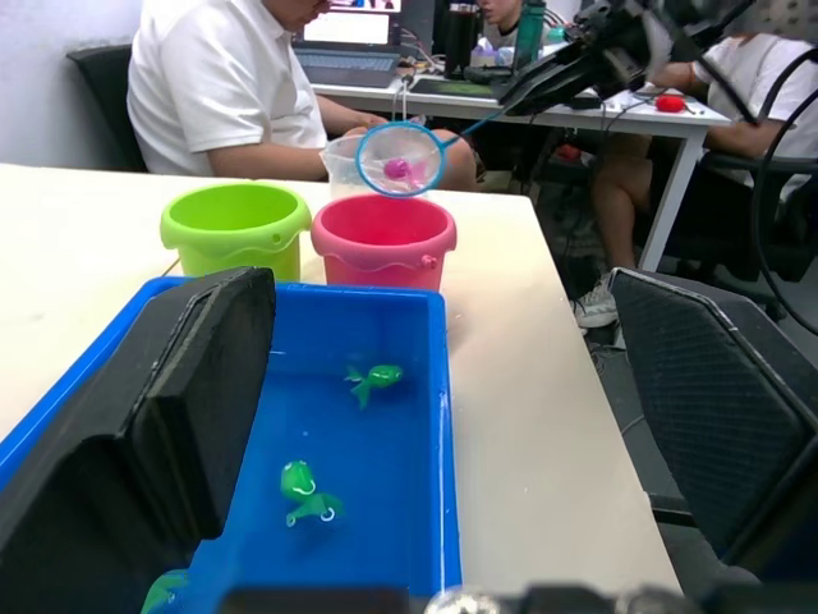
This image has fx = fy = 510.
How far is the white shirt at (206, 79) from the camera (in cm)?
91.4
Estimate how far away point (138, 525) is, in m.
0.06
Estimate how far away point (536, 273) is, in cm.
51.9
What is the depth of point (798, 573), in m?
0.06
